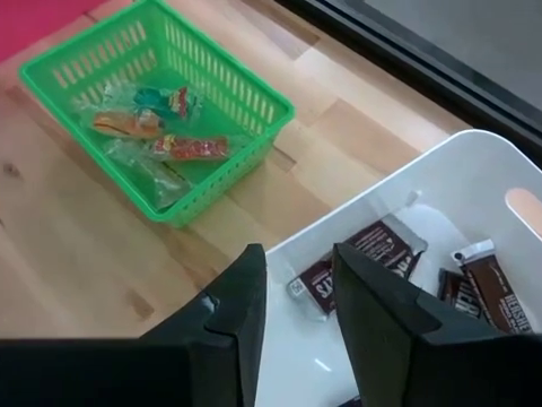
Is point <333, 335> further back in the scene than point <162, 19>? no
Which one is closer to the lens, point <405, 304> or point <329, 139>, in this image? Looks like point <405, 304>.
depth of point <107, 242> Depth: 0.250 m.
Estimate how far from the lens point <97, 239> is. That's 0.250 m.
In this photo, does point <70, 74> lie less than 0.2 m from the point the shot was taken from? no
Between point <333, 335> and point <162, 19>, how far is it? 0.255 m or so.
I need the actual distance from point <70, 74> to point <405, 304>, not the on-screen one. Somewhere around 0.276 m.
